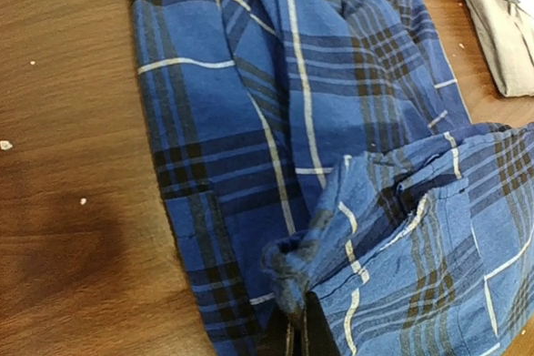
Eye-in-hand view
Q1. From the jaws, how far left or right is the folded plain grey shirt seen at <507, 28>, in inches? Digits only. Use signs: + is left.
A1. -11.2

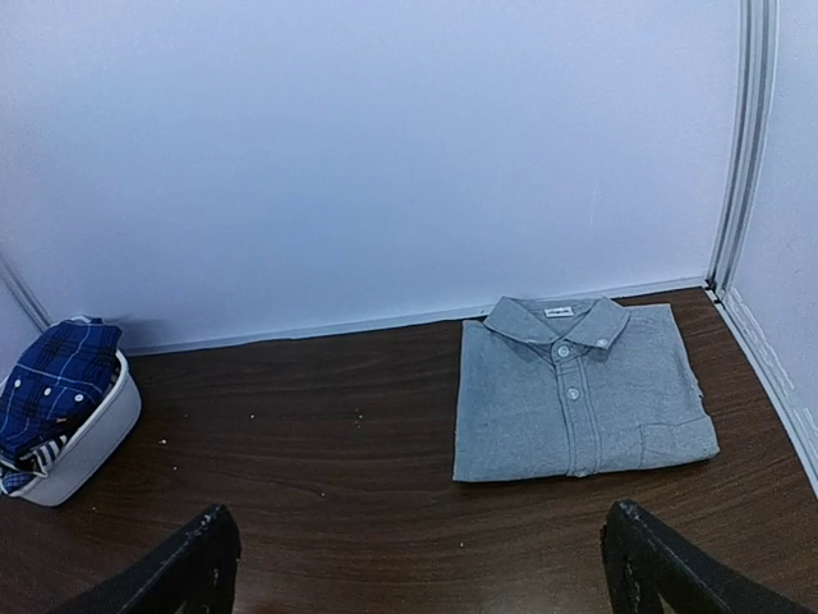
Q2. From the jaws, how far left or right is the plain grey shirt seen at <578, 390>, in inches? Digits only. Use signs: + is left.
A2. -6.2

